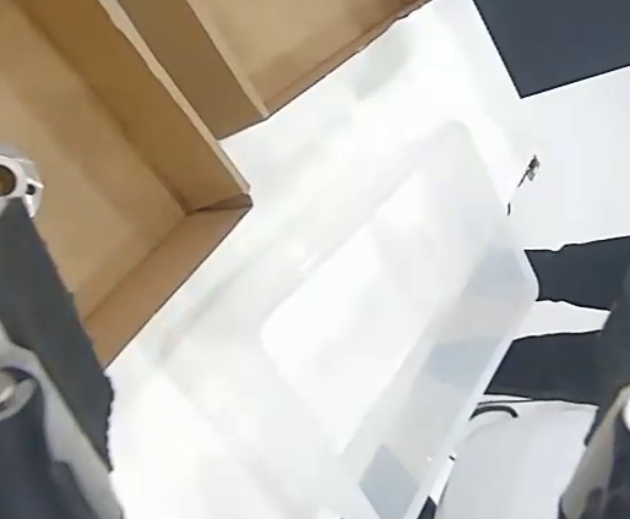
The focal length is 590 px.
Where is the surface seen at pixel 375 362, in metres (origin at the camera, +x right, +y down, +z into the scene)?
(0.056, 0.094, 0.538)

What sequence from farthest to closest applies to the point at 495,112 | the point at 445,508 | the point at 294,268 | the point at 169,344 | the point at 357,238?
1. the point at 495,112
2. the point at 445,508
3. the point at 357,238
4. the point at 294,268
5. the point at 169,344

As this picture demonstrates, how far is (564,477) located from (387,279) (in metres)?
0.235

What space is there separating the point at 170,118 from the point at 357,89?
0.255 metres

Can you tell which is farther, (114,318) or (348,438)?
(348,438)

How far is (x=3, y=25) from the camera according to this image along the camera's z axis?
35.2 centimetres

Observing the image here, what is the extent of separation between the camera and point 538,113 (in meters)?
2.460

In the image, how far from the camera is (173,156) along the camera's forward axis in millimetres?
391

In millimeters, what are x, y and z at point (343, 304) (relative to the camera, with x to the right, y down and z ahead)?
(26, 39, 521)

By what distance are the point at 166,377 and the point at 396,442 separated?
200 mm

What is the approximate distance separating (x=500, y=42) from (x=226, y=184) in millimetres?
1175

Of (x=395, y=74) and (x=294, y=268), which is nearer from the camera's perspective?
(x=294, y=268)

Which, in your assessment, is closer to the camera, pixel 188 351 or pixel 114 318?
pixel 114 318

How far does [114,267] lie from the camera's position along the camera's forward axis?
38.7 centimetres

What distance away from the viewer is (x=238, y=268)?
0.452 metres

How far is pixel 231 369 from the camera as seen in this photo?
43.9 cm

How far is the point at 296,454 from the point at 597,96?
300.9 cm

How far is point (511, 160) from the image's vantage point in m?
0.754

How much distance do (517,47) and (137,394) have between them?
1.257 meters

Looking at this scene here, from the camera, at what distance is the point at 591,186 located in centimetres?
268.9

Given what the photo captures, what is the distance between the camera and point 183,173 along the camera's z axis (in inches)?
15.70

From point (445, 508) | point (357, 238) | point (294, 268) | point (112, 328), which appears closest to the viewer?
point (112, 328)

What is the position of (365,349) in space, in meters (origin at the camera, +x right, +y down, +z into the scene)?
(0.046, 0.081, 0.532)
